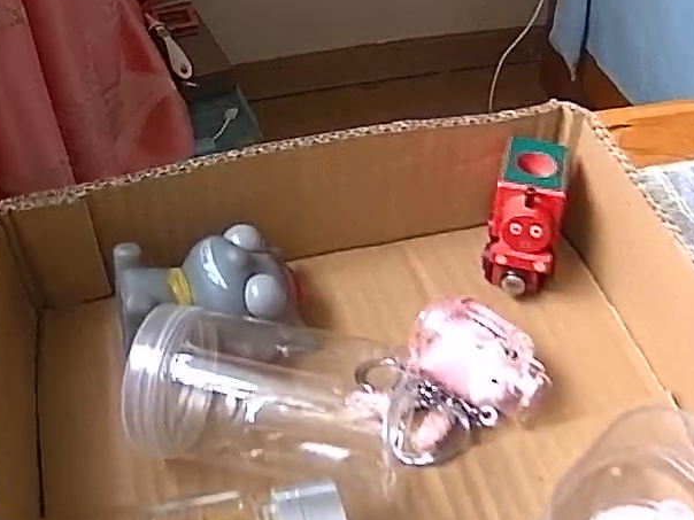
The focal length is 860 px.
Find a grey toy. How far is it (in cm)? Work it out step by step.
Position in the image: (229, 274)
Edge pixels: (116, 294), (289, 269)
Span in pixels = √((289 - 116)² + (294 - 269)²) = 175 px
True span ≈ 6.8 cm
Depth = focal length × true span / span in pixels = 860 × 6.8 / 175 = 33.4 cm
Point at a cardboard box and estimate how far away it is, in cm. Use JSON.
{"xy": [382, 211], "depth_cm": 37.1}
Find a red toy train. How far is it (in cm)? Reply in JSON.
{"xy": [536, 170], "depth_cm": 33.6}
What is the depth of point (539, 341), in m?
0.34
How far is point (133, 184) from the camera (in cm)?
33.4
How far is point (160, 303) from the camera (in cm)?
31.4
